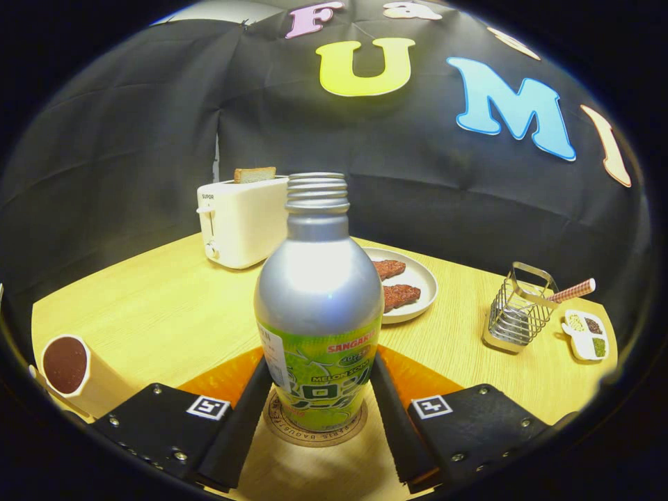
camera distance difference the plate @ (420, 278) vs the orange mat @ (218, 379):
23 cm
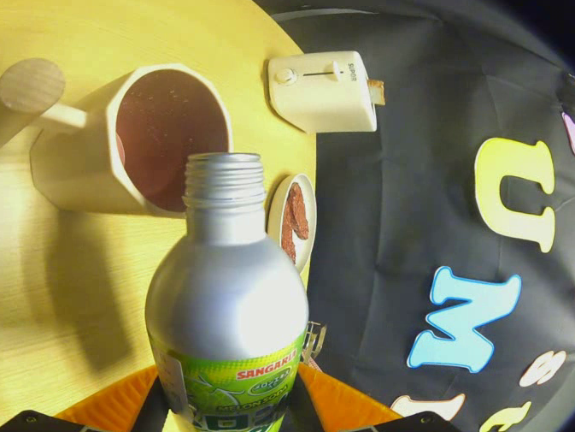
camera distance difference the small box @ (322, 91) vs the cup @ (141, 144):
22 cm
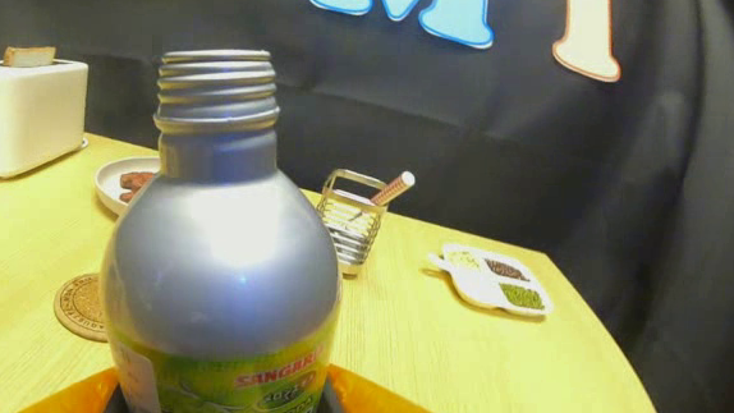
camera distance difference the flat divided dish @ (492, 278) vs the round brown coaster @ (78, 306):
26 cm
